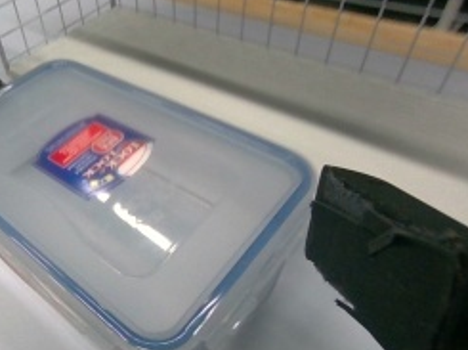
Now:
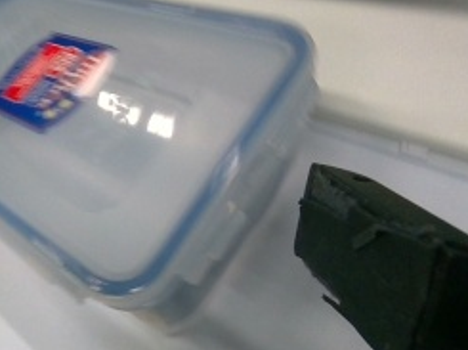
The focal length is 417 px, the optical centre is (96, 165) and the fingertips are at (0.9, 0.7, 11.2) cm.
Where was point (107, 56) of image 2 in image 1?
[148, 146]
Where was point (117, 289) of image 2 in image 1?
[149, 348]
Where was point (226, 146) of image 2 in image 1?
[242, 245]
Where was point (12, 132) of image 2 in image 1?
[56, 192]
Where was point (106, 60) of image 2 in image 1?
[146, 149]
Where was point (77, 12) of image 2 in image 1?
[119, 100]
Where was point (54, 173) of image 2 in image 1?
[95, 237]
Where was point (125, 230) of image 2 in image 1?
[157, 298]
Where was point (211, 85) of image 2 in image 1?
[231, 193]
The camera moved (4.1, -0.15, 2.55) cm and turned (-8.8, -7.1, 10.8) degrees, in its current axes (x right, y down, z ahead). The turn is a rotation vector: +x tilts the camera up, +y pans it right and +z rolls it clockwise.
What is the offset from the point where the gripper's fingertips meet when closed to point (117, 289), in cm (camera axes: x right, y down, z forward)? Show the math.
Match in image 1: (149, 348)
Lens distortion: small
Corrected for the turn = (149, 348) rotated by (8.8, 7.1, -10.8) degrees = (225, 263)
Parallax in x = 225 - 117 = 108 px
Pixels from centre = 225 - 96 = 129 px
Depth = (focal length * move right - pixels from centre * move ahead) / parallax = (417 * 4.1 - 129 * 2.55) / 108 = (1709.7 - 328.95) / 108 = 1380.75 / 108 = 12.8 cm
Right of the camera = (x - centre x) * depth / focal length = (117 - 96) * 12.8 / 417 = 0.6 cm
Down from the camera = (y - centre y) * depth / focal length = (289 - 165) * 12.8 / 417 = 3.8 cm
From the fingertips = (right, down, depth) - fingertips = (0.6, 3.8, 12.8) - (0.9, 0.7, 11.2) = (-0.3, 3.1, 1.6) cm
Between the fingers? no
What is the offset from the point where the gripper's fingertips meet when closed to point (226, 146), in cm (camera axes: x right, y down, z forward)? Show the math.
Match in image 1: (242, 245)
Lens distortion: small
Corrected for the turn = (242, 245) rotated by (8.8, 7.1, -10.8) degrees = (308, 148)
Parallax in x = 308 - 226 = 82 px
Pixels from centre = 308 - 96 = 212 px
Depth = (focal length * move right - pixels from centre * move ahead) / parallax = (417 * 4.1 - 212 * 2.55) / 82 = (1709.7 - 540.6) / 82 = 1169.1 / 82 = 14.3 cm
Right of the camera = (x - centre x) * depth / focal length = (226 - 96) * 14.3 / 417 = 4.5 cm
Down from the camera = (y - centre y) * depth / focal length = (146 - 165) * 14.3 / 417 = -0.7 cm
From the fingertips = (right, down, depth) - fingertips = (4.5, -0.7, 14.3) - (0.9, 0.7, 11.2) = (3.6, -1.4, 3.1) cm
Between the fingers? no
